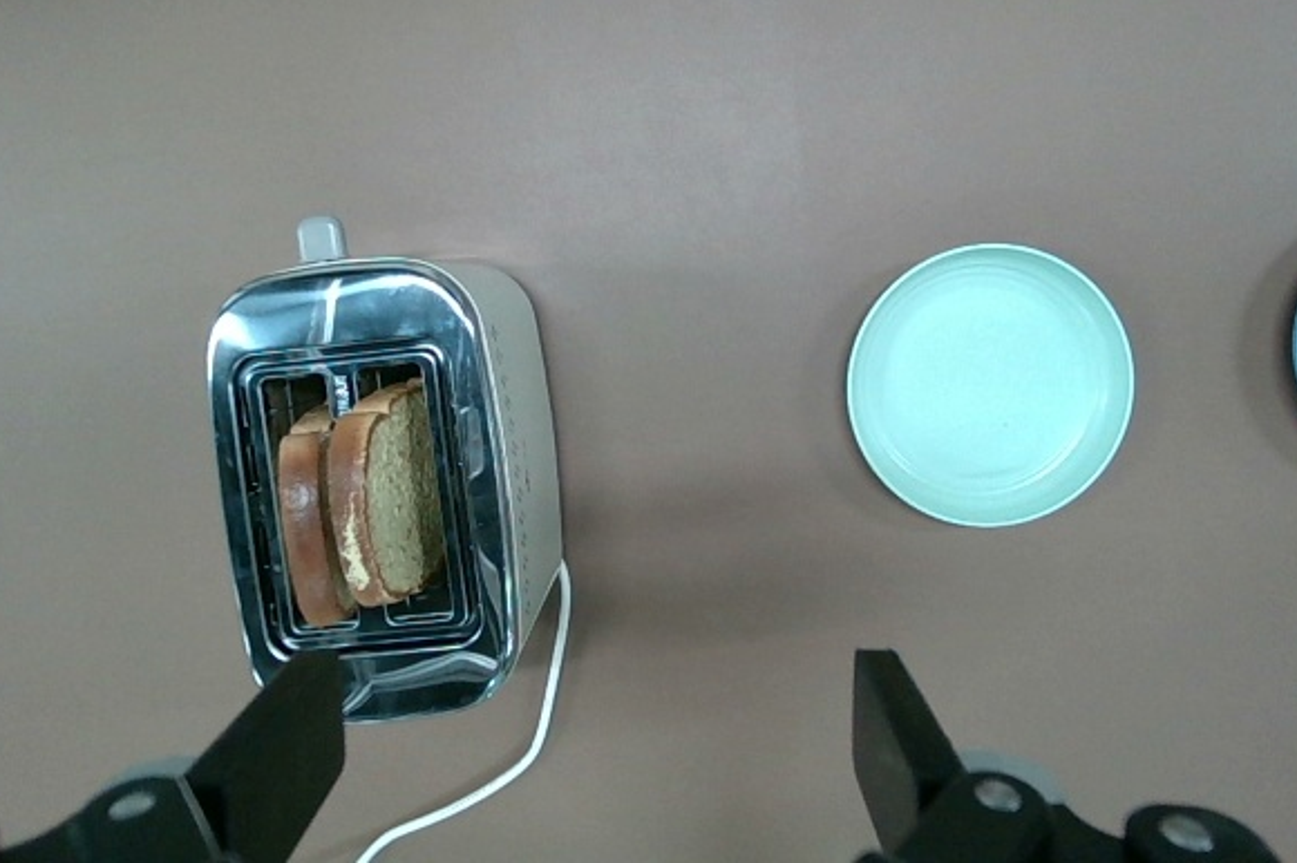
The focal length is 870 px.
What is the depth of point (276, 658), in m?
0.467
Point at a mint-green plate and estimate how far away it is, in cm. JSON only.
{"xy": [989, 370], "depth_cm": 61.5}
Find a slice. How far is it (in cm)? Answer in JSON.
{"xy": [387, 522], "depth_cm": 43.5}
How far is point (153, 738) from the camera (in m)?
0.663
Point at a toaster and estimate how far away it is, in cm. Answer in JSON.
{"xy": [323, 332], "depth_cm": 45.1}
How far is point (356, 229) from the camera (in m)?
0.631
